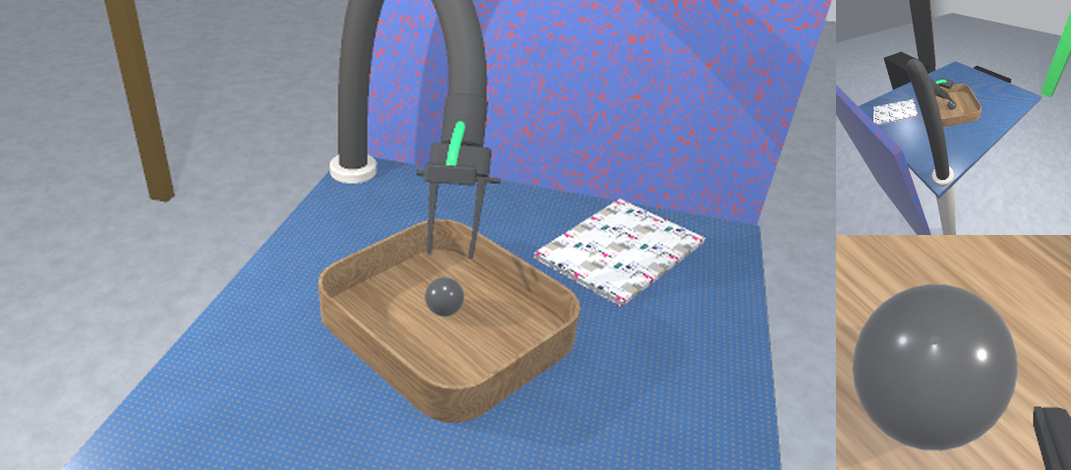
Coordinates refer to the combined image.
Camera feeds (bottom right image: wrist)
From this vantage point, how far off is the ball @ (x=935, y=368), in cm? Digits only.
13.9

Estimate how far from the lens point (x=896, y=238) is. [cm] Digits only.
21.3

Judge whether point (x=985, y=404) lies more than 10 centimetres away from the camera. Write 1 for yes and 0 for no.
1

